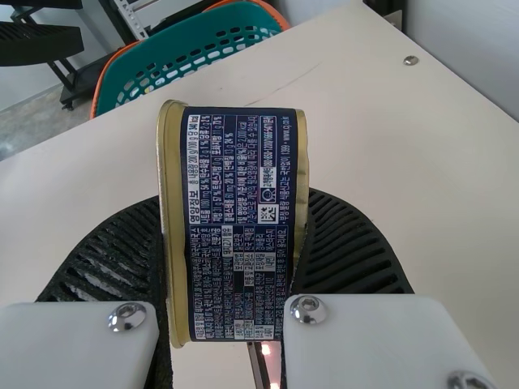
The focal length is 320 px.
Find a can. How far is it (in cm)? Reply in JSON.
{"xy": [233, 164], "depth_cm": 9.6}
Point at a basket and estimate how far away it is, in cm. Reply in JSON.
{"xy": [215, 34], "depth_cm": 71.5}
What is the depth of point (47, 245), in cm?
36.2
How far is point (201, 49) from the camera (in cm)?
71.9
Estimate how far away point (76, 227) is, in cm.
36.3
